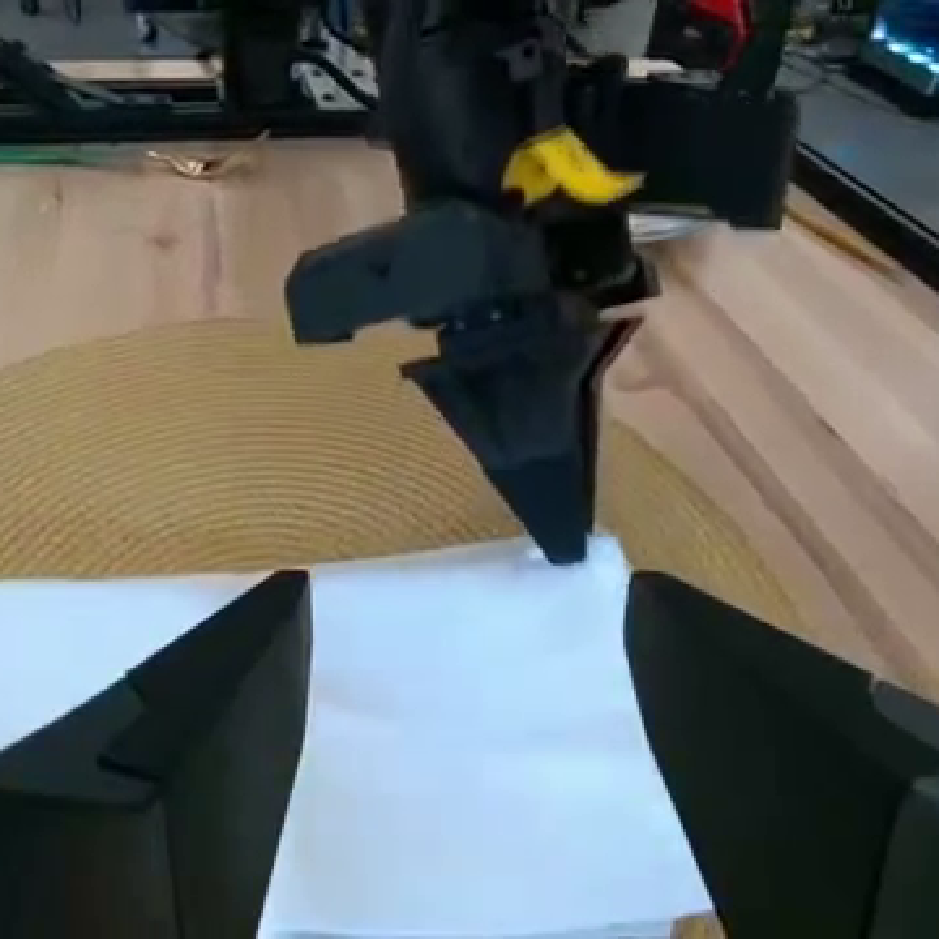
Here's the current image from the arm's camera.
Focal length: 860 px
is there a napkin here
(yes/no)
yes
